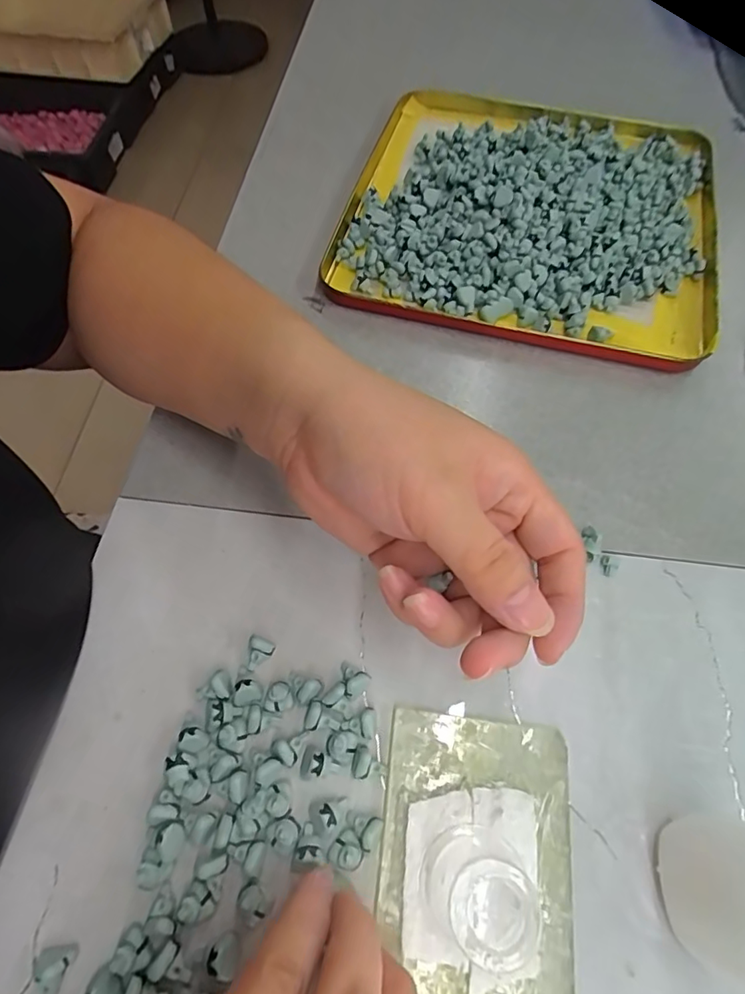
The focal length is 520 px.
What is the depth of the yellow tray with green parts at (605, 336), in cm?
36.4
